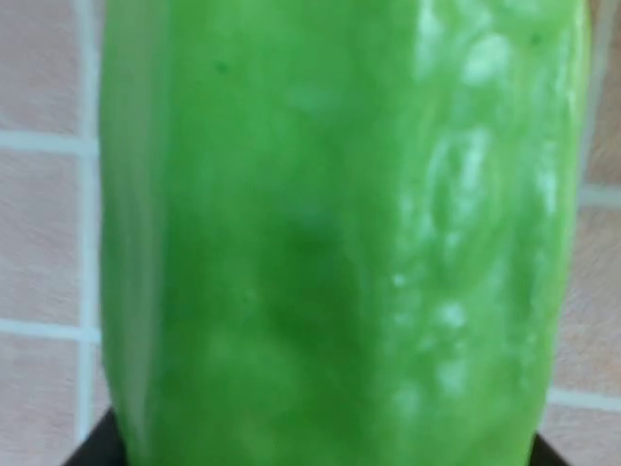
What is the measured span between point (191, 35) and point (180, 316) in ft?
0.075

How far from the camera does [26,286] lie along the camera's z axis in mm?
172

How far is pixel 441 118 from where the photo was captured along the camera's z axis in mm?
67

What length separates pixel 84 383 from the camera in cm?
17.4

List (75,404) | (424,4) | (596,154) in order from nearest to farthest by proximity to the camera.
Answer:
(424,4) < (596,154) < (75,404)

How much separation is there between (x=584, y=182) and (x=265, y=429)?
0.102 meters

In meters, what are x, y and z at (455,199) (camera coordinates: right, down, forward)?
(0.012, -0.003, 0.069)

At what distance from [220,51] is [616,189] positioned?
108mm

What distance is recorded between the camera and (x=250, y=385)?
7.1 centimetres

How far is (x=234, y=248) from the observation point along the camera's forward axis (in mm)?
69

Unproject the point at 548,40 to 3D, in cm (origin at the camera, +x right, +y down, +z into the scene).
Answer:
(2.0, -1.6, 7.2)

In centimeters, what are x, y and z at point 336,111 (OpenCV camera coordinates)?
(0.2, -0.9, 6.6)

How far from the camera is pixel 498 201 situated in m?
0.071

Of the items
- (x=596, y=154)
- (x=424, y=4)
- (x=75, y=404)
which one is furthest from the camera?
(x=75, y=404)

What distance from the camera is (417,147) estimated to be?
6.7 centimetres

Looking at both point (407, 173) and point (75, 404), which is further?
point (75, 404)

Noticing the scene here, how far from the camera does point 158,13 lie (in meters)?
0.069

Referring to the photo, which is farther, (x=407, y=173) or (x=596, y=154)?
(x=596, y=154)

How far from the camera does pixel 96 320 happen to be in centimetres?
17.1

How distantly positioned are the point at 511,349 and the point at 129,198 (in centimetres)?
3.7

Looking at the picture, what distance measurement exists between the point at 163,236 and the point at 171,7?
1.8cm

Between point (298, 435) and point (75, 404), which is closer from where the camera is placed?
point (298, 435)
